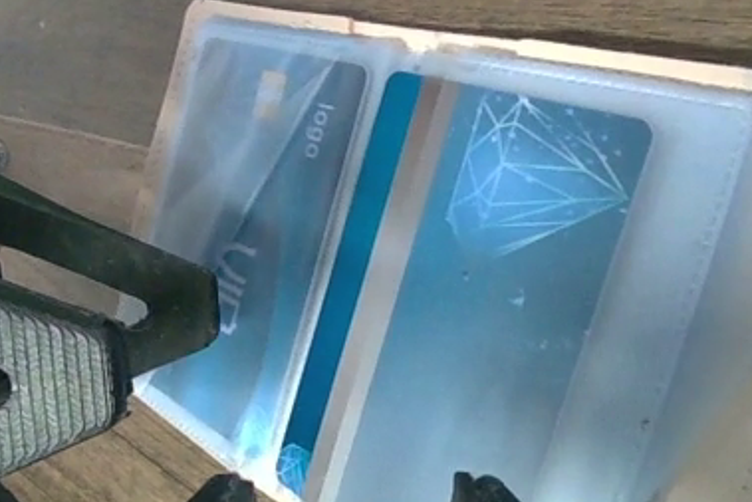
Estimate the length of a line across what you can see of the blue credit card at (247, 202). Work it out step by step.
Real span ≈ 8.5 cm
Edge pixels: (194, 412), (286, 51)
Span in pixels = √((286 − 194)² + (412 − 51)²) = 373 px
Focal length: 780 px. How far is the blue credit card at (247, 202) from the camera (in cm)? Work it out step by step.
Distance from the camera = focal length × real span ÷ span in pixels = 780 × 8.5 ÷ 373 = 17.8 cm
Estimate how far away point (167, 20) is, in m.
0.213
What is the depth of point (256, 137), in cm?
17.0
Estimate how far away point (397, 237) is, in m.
0.143
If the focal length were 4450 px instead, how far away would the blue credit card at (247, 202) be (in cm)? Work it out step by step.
Distance from the camera = focal length × real span ÷ span in pixels = 4450 × 8.5 ÷ 373 = 101.4 cm
